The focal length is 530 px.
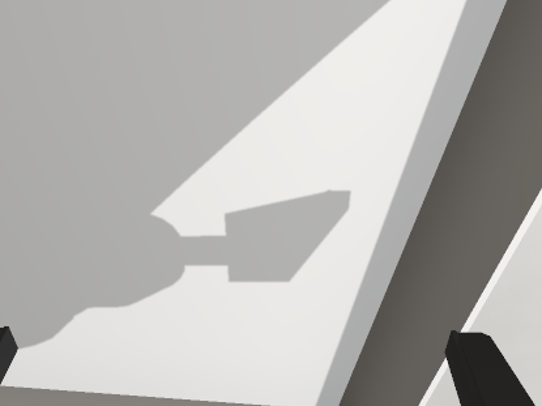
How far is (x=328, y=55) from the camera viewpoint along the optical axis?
0.497 ft

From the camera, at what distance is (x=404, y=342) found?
0.19 meters

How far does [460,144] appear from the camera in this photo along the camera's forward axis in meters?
0.16

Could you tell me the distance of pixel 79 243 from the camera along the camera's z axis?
7.56 inches

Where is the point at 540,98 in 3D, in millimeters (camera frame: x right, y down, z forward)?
(63, -24, 123)

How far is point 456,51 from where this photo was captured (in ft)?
0.50

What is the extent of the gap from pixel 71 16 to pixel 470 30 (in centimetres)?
11.0

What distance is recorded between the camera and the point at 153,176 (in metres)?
0.17

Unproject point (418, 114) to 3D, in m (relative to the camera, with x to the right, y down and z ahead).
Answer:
(0.046, -0.028, 0.163)

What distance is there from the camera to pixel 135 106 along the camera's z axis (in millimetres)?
160

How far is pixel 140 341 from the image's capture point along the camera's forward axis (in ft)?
0.74
